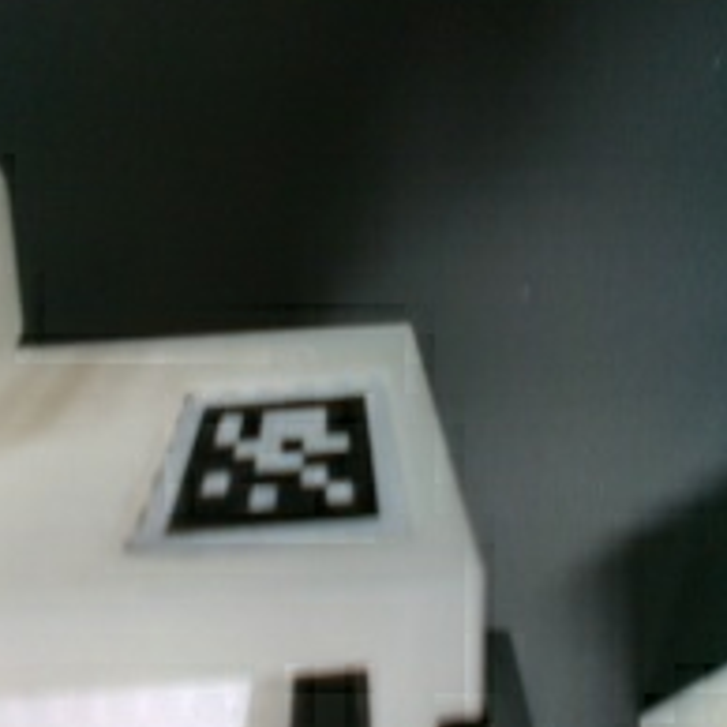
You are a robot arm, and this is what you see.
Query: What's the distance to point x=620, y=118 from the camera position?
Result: 11.3 centimetres
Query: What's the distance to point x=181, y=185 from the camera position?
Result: 11.0 centimetres
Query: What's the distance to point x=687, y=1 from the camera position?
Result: 11.0 centimetres
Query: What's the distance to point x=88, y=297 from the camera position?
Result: 11.3 centimetres
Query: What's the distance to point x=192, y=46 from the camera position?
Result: 10.6 centimetres
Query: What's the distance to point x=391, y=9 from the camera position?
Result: 10.7 centimetres
